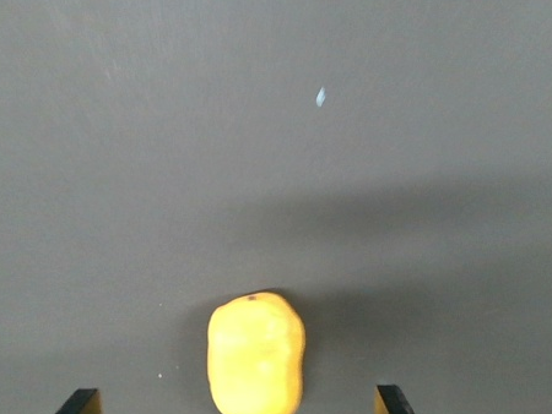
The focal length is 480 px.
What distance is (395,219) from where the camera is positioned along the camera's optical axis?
31.1 cm

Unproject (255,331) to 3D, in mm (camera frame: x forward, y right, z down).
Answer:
(283, -12, 75)

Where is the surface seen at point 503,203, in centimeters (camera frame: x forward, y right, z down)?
(31.0, 14.8, -0.2)

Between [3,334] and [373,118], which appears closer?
[373,118]

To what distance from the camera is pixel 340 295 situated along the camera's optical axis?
321 mm

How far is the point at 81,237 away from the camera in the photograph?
30.9 cm

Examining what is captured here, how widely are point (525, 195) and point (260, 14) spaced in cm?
20.2

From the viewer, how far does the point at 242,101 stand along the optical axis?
0.966 ft

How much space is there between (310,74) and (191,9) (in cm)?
7.9

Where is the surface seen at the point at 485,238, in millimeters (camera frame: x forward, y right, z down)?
(315, 138, 21)

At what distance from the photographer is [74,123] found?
29.5cm

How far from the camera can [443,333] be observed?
1.074 ft

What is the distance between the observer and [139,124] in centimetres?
29.6

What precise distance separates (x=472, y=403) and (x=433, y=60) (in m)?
0.241

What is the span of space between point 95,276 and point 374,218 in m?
0.190

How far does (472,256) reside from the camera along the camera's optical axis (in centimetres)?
31.7

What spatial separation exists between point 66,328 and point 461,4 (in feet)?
1.072

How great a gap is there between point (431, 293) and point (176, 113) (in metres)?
0.205

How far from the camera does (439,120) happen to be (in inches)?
11.79

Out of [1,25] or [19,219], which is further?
[19,219]
